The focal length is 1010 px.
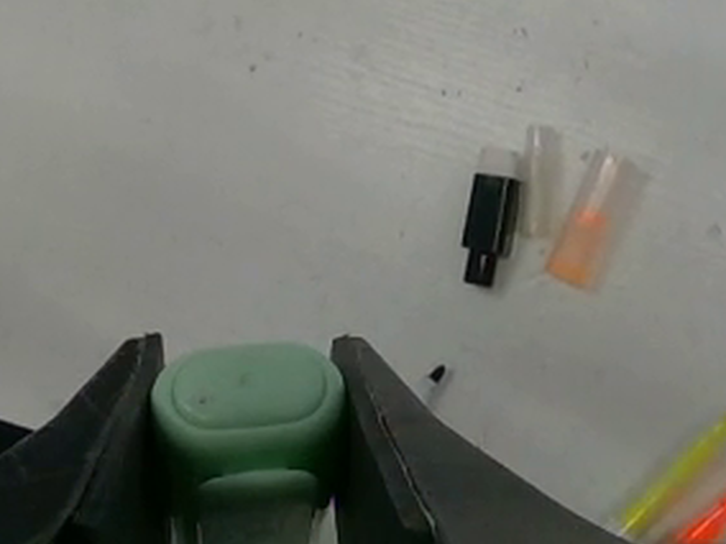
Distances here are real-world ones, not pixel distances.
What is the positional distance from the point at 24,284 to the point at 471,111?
184mm

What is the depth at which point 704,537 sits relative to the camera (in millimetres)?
281

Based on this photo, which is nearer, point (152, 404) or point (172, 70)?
point (152, 404)

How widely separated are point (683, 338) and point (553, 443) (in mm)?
47

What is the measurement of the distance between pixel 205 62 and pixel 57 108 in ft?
0.222

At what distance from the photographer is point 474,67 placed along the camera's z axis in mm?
318

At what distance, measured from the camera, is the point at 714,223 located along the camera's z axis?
290 mm

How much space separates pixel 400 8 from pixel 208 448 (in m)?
0.242

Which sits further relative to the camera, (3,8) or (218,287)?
(3,8)

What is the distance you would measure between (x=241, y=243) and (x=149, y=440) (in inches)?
9.21

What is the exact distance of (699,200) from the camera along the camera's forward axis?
29.2cm

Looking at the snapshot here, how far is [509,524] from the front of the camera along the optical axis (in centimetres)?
8.4

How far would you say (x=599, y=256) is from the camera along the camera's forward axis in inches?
11.79

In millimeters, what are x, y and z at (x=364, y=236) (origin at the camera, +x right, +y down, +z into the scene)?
(0, -12, 328)

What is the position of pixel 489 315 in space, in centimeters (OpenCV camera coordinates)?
(3.7, 1.3, 31.1)

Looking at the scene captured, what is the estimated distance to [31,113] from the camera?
38.3cm

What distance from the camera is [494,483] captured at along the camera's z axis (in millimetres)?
94

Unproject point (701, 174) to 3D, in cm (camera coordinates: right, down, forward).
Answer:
(9.5, -2.8, 29.2)

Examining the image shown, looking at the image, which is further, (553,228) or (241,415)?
(553,228)

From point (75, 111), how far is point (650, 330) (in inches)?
8.73

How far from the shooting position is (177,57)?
14.17 inches

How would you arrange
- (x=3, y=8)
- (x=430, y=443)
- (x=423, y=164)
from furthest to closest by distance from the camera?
(x=3, y=8) > (x=423, y=164) > (x=430, y=443)

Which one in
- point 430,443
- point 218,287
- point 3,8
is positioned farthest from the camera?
point 3,8
